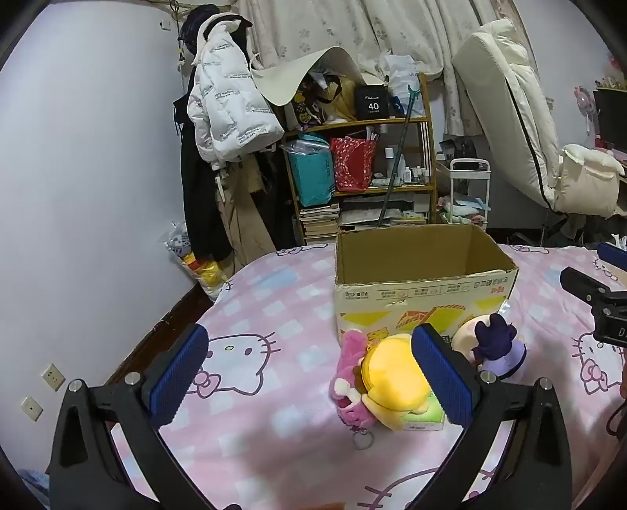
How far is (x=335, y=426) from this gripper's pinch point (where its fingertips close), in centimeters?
18.0

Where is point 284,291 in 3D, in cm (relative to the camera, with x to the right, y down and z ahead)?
(-5.0, 7.0, 46.8)

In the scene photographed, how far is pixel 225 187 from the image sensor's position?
3.312 ft

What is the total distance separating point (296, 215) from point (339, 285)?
947mm

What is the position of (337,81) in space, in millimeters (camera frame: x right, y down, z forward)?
(125, -793, 891)

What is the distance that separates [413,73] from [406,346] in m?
1.131

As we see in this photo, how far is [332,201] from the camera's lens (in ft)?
3.792

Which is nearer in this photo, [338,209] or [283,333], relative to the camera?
[283,333]

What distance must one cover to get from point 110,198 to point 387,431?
1.168 metres

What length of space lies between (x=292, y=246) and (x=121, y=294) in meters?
0.905

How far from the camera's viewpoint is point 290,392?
26.6cm

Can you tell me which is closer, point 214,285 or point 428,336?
point 428,336

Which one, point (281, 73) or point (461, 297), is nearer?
point (461, 297)

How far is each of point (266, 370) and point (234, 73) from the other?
3.309 feet

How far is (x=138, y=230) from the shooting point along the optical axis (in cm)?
90.3

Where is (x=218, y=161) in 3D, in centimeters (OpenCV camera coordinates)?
(-39.3, -40.1, 92.6)

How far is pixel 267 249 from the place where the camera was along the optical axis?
1.199 m

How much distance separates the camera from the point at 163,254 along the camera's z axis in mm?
1044

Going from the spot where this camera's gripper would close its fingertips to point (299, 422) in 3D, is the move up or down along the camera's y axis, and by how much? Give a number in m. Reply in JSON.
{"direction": "down", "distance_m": 0.155}

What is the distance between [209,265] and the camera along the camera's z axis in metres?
1.108

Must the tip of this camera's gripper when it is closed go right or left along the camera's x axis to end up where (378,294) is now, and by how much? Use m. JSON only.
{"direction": "right", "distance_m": 0.075}

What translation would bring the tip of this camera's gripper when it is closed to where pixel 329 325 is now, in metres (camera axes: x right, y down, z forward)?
(0.030, 0.072, 0.229)

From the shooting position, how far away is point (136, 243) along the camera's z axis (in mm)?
897

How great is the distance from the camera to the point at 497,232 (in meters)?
1.216

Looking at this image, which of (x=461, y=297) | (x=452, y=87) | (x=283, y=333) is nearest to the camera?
(x=461, y=297)

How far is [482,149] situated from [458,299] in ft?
4.147

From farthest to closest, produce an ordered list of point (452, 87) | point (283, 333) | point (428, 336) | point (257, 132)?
point (452, 87), point (257, 132), point (283, 333), point (428, 336)
